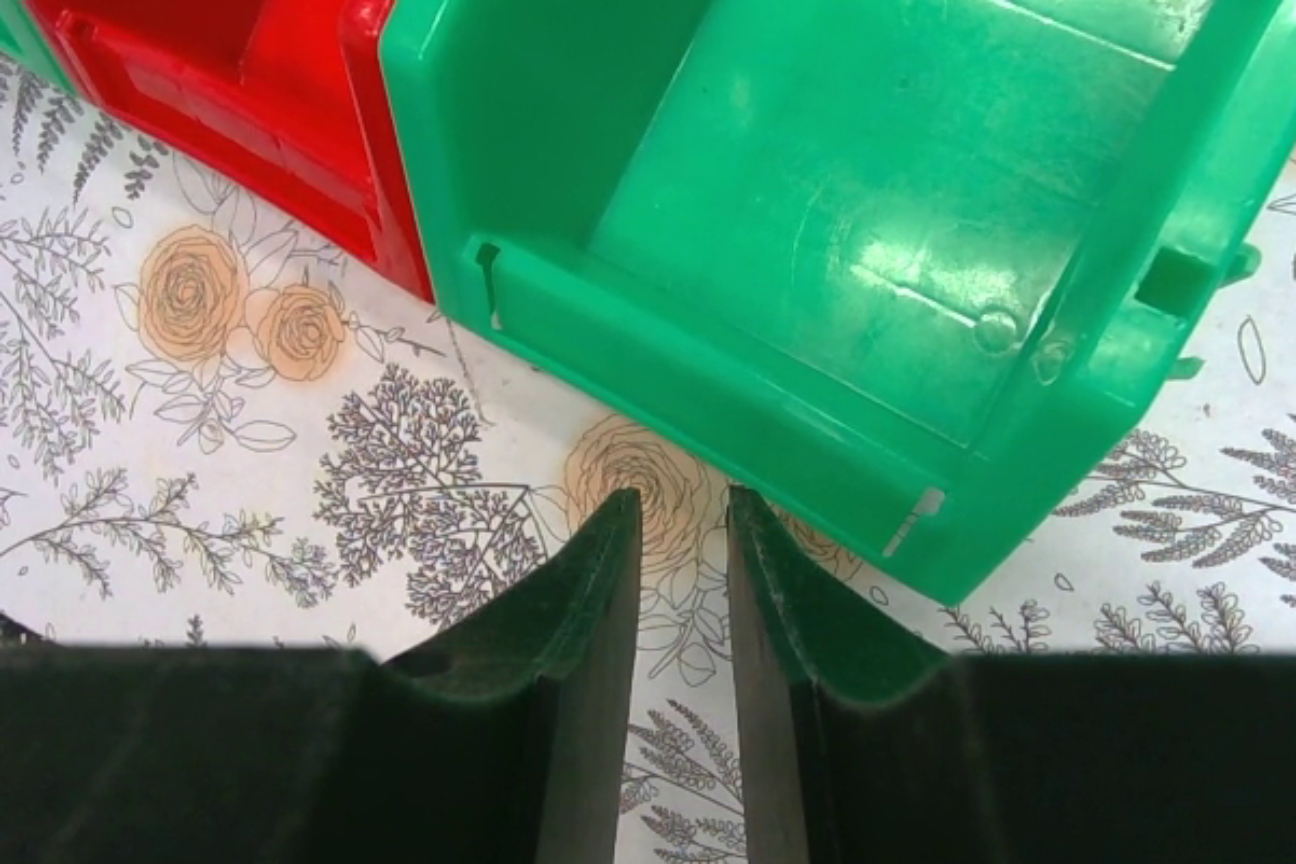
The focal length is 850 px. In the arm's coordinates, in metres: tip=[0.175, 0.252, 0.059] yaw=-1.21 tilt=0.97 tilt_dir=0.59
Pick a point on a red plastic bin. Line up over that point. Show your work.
Red plastic bin: pixel (218, 24)
Spot straight below the gripper: (746, 497)
Gap right in the picture: about -0.138 m
Gap up in the picture: about 0.122 m
Picture right, in the arm's axes = (cos(yaw), sin(yaw)) = (cos(-1.21), sin(-1.21)) = (0.353, -0.936)
Picture up, in the arm's axes = (-sin(yaw), cos(yaw)) = (0.936, 0.353)
Move = gap right * picture right + gap up * picture up = -0.138 * (0.353, -0.936) + 0.122 * (0.936, 0.353) = (0.065, 0.172) m
Target = tip + move = (0.175, 0.252) + (0.065, 0.172) = (0.240, 0.424) m
Distance to move = sqrt(0.065^2 + 0.172^2) = 0.184 m
Lined up before moving (within 0.02 m)? 0.184 >= 0.02, so no
